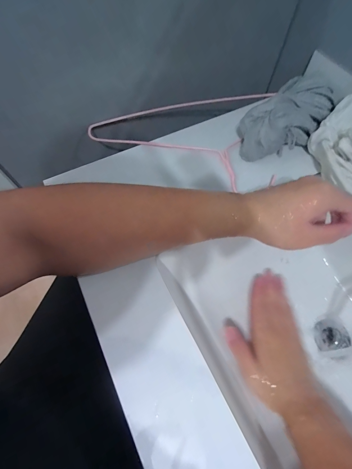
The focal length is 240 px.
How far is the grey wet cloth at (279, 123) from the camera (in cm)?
36.4
